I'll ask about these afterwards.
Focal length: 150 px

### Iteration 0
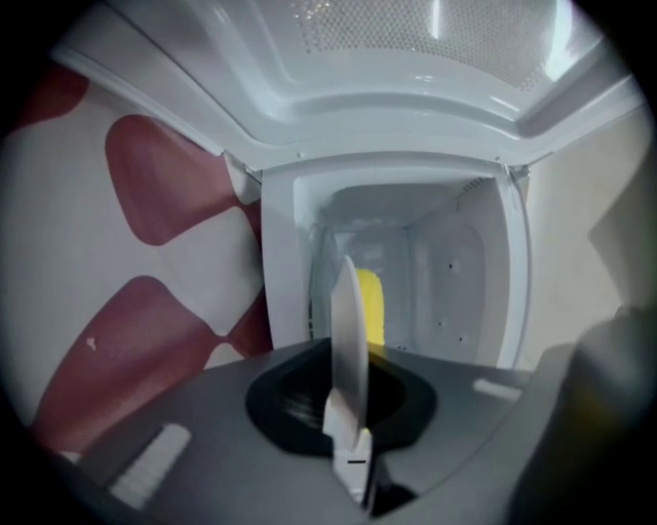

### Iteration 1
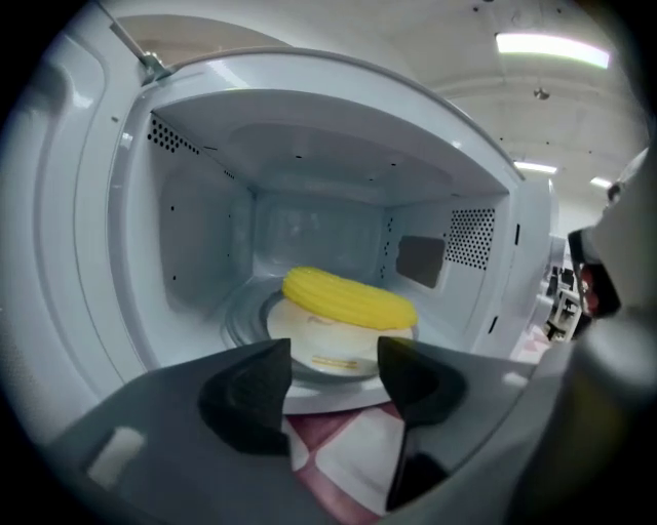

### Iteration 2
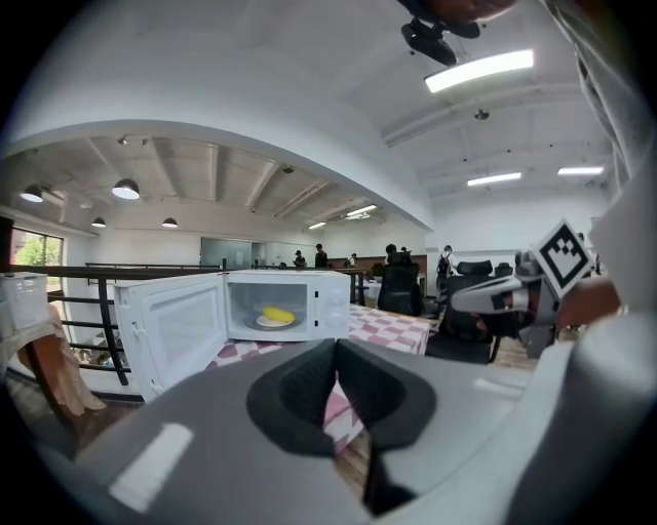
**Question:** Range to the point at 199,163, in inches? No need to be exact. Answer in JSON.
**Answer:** {"result_in": 103}

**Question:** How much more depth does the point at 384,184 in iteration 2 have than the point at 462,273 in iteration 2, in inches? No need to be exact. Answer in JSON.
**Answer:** {"result_in": 47}

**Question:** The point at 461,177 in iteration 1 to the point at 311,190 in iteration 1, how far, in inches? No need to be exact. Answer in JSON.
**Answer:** {"result_in": 9}

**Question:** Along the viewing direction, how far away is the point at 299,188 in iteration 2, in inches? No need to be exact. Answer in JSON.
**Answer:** {"result_in": 170}

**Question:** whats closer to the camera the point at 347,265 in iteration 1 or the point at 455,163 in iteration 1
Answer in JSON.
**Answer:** {"result": "point at 455,163 in iteration 1"}

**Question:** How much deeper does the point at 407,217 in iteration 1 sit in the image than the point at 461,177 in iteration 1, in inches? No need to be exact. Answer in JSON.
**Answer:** {"result_in": 6}

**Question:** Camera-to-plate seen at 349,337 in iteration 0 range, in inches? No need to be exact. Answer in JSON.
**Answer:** {"result_in": 3}

